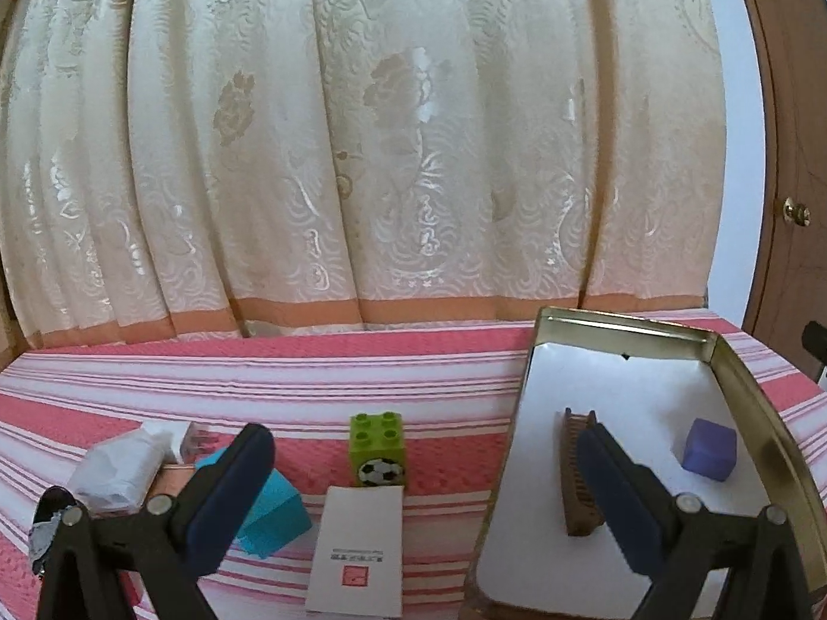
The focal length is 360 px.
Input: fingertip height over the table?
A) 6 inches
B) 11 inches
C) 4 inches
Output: C)
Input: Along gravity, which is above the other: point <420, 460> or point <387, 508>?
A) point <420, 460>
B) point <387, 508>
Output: B)
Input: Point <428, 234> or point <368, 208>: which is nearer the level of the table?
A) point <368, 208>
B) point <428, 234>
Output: B)
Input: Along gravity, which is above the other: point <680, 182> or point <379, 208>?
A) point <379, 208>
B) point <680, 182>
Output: B)
